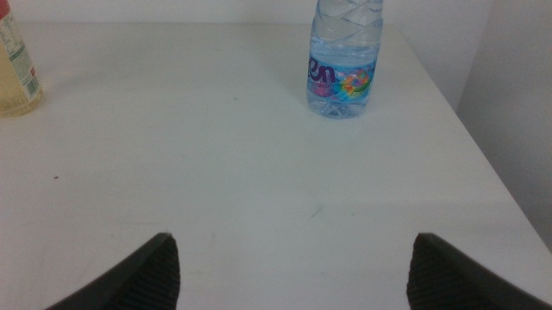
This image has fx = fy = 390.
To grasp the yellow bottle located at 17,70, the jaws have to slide left.
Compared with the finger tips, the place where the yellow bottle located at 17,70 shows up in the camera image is higher.
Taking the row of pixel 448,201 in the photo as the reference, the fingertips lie below it.
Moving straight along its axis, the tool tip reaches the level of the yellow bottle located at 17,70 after 11in.
